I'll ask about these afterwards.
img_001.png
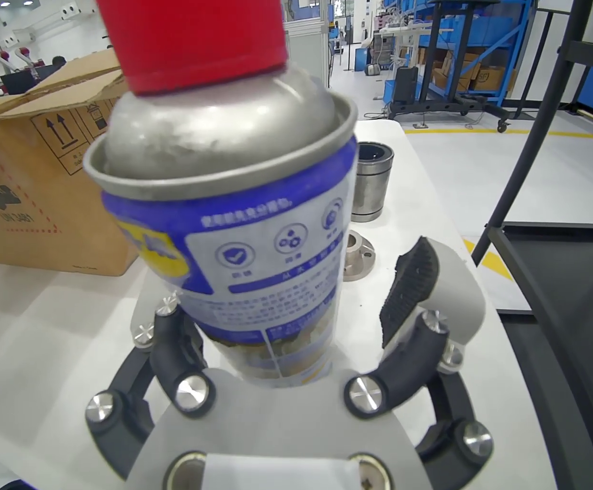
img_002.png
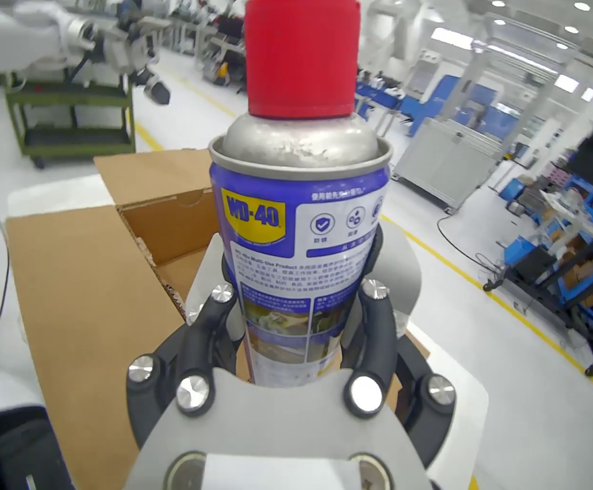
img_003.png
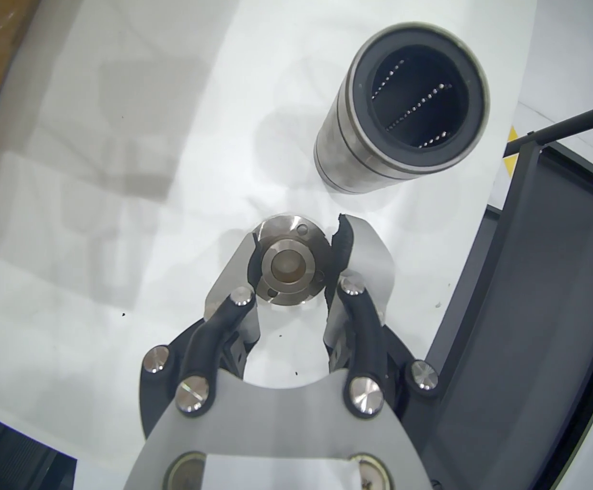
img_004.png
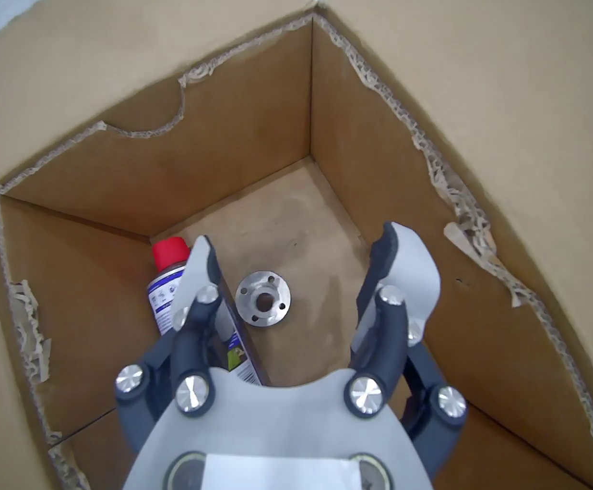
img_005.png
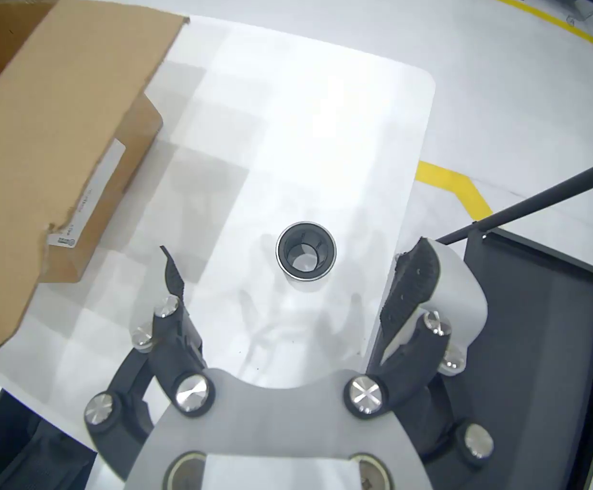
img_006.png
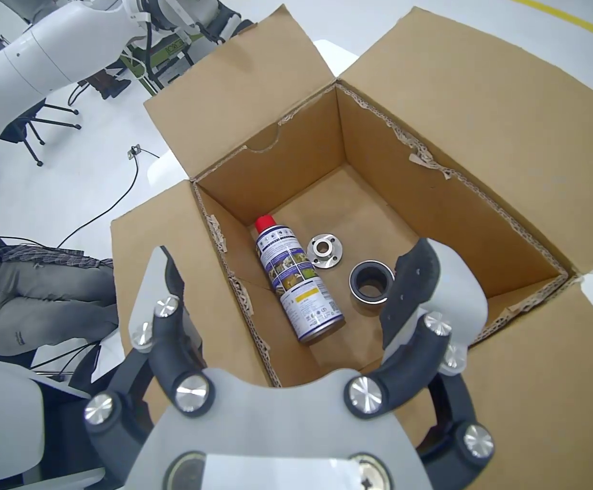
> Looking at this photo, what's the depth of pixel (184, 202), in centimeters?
27.6 cm
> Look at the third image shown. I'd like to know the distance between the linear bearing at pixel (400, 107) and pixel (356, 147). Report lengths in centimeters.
4.7 cm
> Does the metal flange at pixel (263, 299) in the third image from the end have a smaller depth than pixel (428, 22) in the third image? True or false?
false
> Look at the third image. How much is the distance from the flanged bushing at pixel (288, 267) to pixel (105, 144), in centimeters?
13.8 cm
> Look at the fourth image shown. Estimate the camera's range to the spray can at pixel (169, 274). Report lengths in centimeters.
19.1 cm
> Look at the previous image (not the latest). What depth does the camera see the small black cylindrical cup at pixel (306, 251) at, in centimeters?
25.2 cm
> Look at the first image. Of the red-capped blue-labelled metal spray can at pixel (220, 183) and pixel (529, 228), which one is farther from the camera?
pixel (529, 228)
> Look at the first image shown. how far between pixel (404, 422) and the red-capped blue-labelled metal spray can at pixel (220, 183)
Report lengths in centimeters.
16.6 cm
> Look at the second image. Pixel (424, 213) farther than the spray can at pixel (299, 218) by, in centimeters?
267.2 cm
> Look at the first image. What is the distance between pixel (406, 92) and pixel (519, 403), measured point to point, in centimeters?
274.8 cm
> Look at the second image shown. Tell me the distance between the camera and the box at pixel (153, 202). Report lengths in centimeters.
34.2 cm
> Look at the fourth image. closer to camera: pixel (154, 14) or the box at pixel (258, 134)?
pixel (154, 14)
